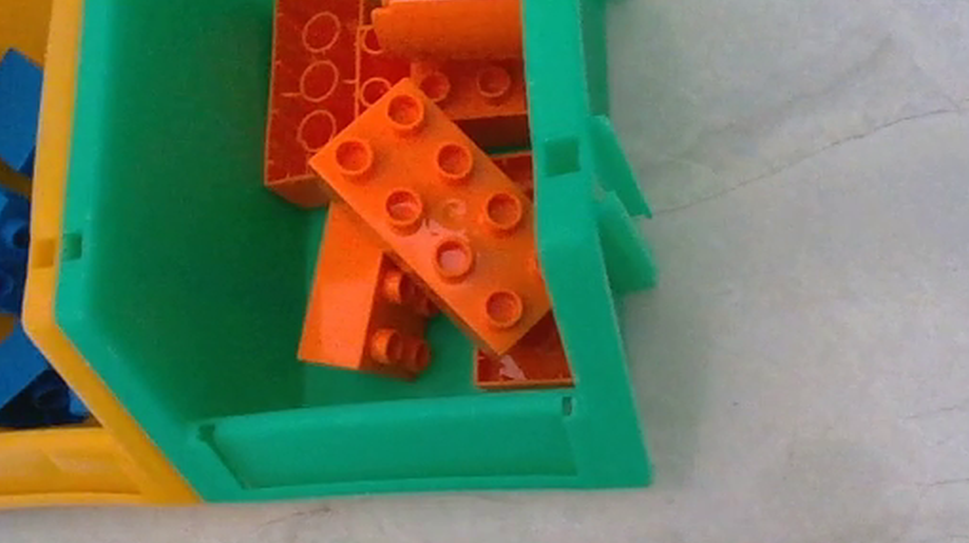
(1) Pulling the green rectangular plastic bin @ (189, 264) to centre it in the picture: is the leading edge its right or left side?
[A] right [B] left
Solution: A
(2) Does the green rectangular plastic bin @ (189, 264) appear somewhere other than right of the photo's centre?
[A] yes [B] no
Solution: A
